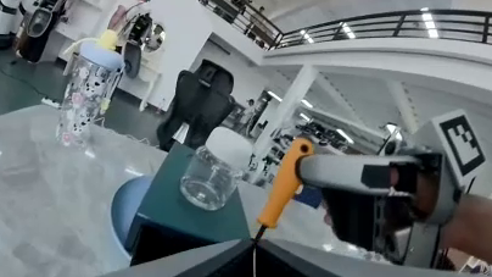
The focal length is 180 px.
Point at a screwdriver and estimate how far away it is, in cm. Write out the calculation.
Position in the image: (284, 186)
Opposite edges: (268, 229), (305, 138)
Apparent size = √((305 - 268)² + (229 - 138)²) = 98 px
Physical size ≈ 8.9 cm
Distance from the camera = focal length × physical size / apparent size = 180 × 8.9 / 98 = 16.3 cm
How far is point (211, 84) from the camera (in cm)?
129.7
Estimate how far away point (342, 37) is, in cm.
327.5
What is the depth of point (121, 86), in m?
2.98
